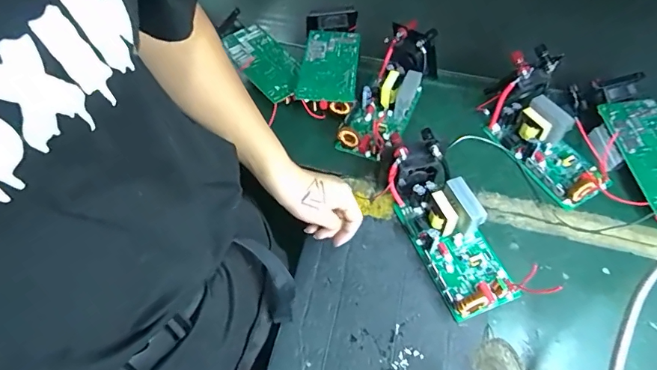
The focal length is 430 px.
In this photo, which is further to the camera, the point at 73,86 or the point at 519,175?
the point at 519,175

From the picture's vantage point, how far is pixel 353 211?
53.6 centimetres

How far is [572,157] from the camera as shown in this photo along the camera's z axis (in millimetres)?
657

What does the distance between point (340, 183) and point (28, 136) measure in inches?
14.57

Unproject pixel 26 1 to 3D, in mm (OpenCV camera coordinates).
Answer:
(-120, -73, 171)

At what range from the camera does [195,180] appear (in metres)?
0.362

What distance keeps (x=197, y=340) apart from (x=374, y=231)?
314 millimetres

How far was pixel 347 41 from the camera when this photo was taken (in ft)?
2.598

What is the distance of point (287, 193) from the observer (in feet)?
1.622

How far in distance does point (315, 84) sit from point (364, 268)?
12.86 inches

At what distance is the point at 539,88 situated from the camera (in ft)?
2.352

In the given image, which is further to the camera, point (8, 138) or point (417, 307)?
point (417, 307)

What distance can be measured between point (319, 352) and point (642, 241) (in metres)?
0.473

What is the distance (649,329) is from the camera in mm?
524

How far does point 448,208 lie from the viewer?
0.572 meters

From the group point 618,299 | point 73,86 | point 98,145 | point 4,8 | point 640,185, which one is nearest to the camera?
point 4,8

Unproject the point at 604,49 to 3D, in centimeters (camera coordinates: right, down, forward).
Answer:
(99.1, -48.5, 151.9)

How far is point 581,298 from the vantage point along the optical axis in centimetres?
54.5

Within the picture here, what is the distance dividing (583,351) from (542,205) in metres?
0.206

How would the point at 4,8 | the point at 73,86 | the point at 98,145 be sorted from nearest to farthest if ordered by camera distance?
the point at 4,8 < the point at 73,86 < the point at 98,145

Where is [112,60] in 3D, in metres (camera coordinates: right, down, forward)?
(-0.108, -0.062, 0.214)

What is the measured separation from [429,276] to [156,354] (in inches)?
14.22

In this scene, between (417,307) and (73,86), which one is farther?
(417,307)
